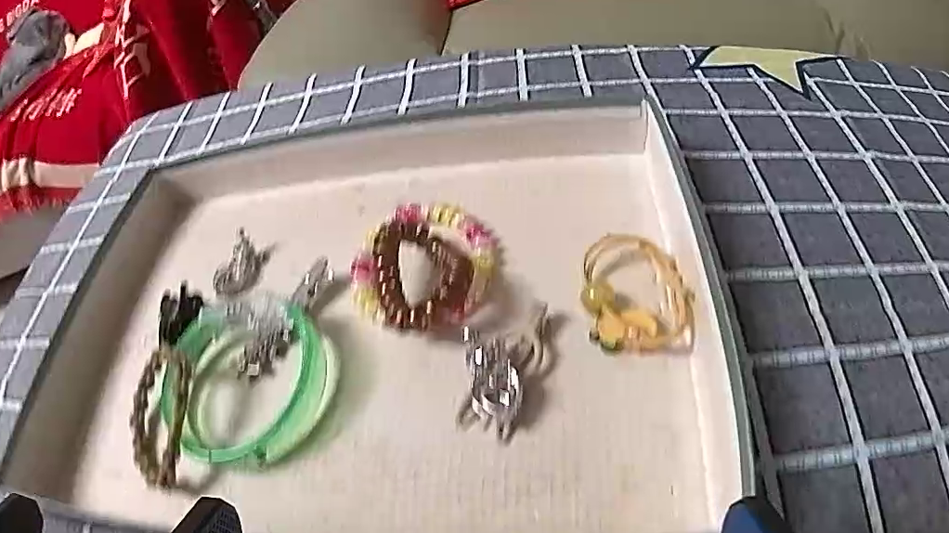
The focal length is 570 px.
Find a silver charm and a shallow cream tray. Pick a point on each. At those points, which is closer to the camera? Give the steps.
Silver charm: at (502, 362), depth: about 20.9 cm
Shallow cream tray: at (626, 450), depth: about 18.7 cm
Depths: 18.7 < 20.9
Answer: shallow cream tray
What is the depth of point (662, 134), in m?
0.236
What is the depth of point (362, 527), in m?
0.185
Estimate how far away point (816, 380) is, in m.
0.190
